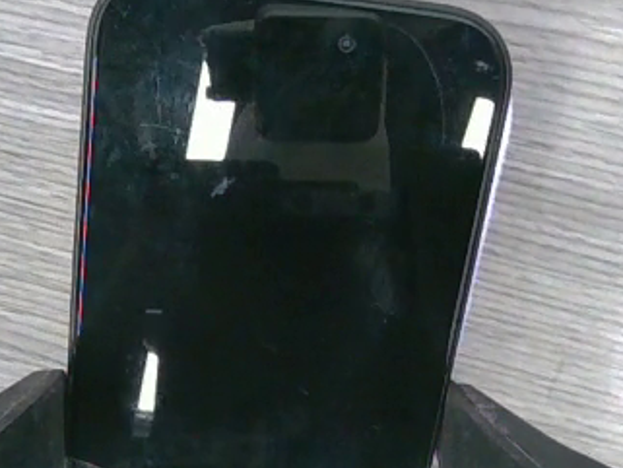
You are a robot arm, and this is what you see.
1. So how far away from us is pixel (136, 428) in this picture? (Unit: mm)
143 millimetres
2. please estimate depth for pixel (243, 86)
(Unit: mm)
135 millimetres
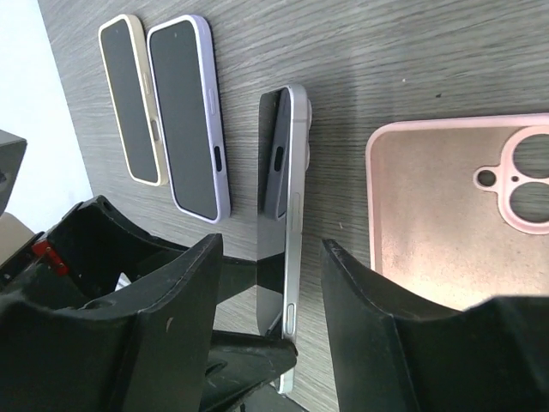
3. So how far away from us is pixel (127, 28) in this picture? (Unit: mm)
278 millimetres
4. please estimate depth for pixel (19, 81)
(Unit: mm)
489 millimetres
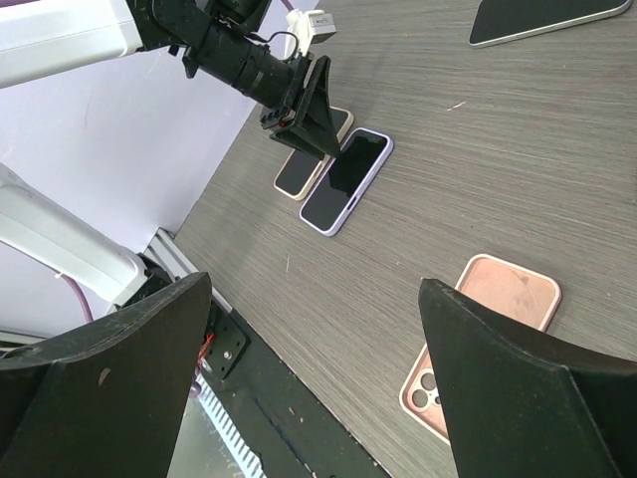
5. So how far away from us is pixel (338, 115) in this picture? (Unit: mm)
573 millimetres
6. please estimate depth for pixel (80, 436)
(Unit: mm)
70 millimetres
